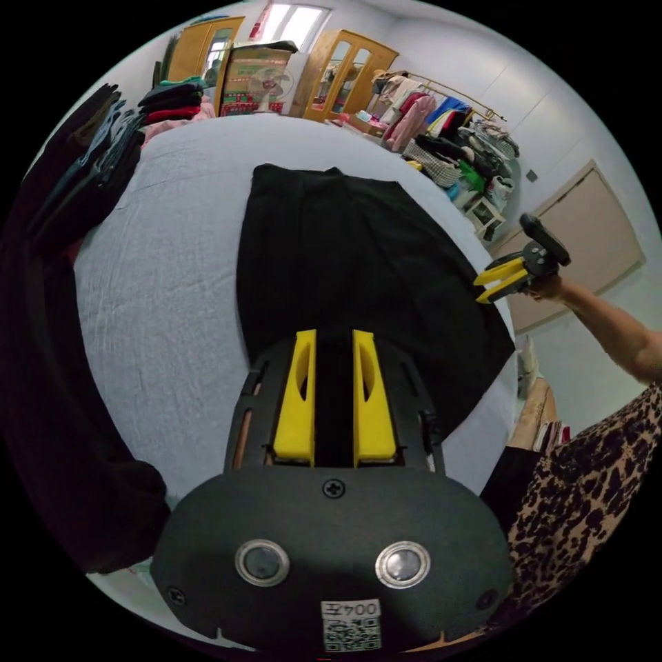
For this image, determine the depth of point (x=307, y=200). A rough figure will do. Tell me briefly.
Answer: The camera is 11 in from point (x=307, y=200).
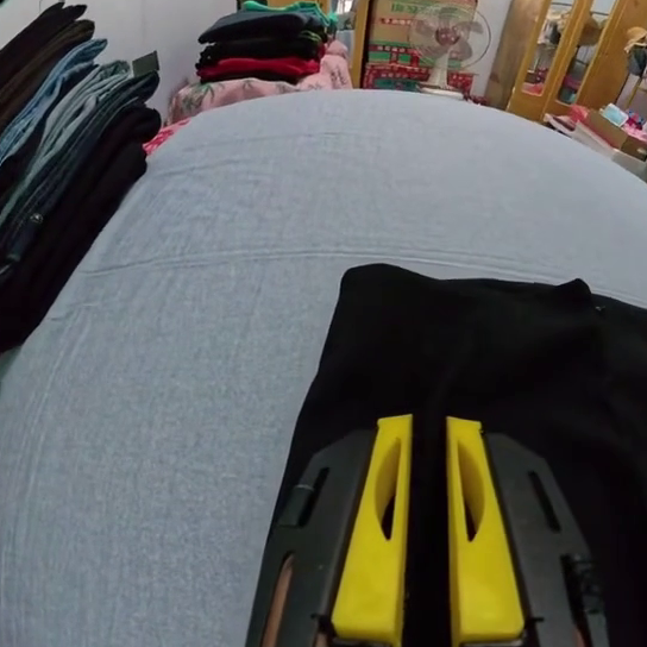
For this image, determine the depth of point (x=136, y=299). A rough figure will do. Tell me briefly.
Answer: The camera is 11 in from point (x=136, y=299).
